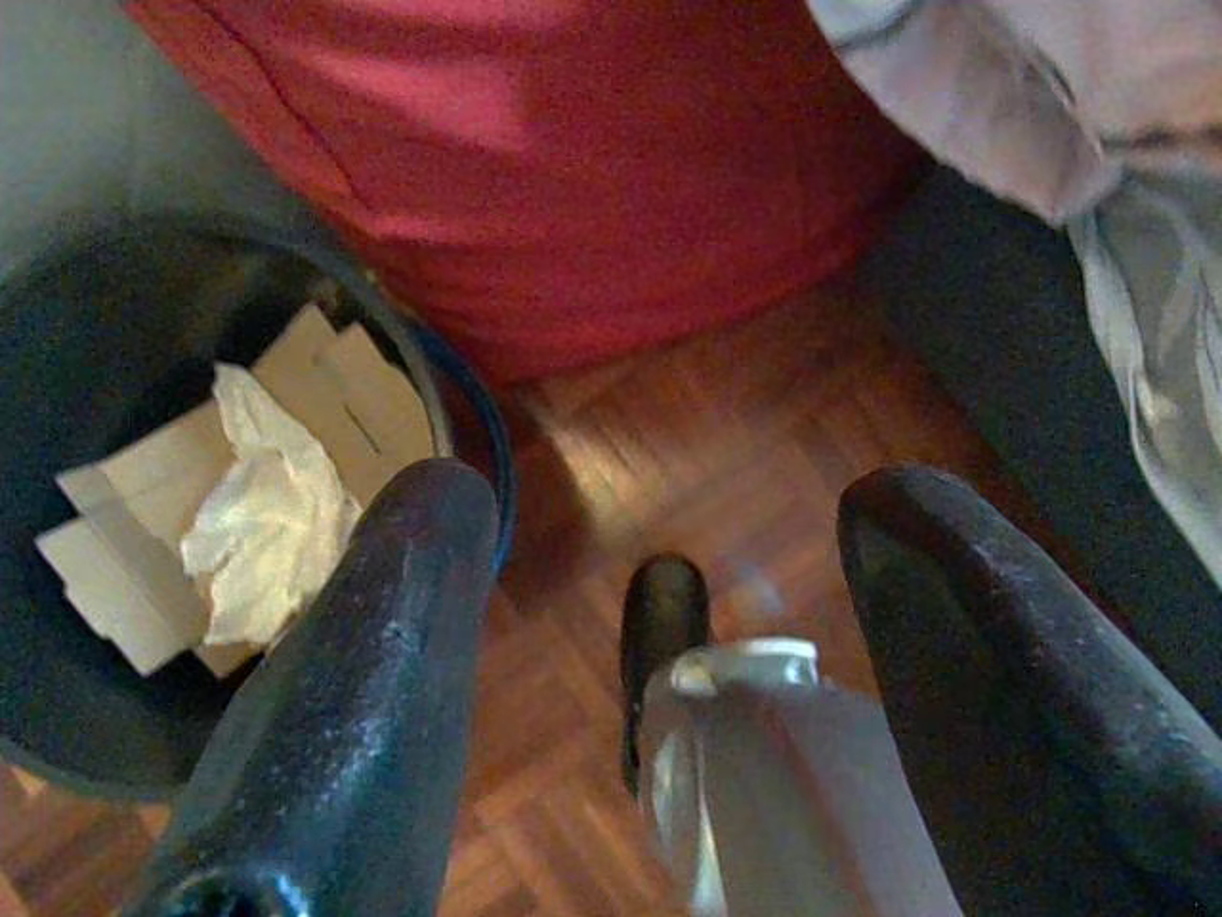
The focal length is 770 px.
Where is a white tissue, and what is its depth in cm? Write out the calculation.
Position in the image: (264, 543)
Opposite edges: (248, 641), (292, 418)
Size in pixels = √((292 - 248)² + (641 - 418)²) = 227 px
True size ≈ 15.1 cm
Depth = focal length · true size / size in pixels = 770 · 15.1 / 227 = 51.2 cm
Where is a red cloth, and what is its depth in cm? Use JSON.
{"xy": [579, 180], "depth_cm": 38.6}
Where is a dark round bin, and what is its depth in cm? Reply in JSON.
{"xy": [117, 323], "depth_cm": 45.4}
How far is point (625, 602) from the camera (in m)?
0.64
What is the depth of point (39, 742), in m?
0.39
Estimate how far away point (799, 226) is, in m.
0.51
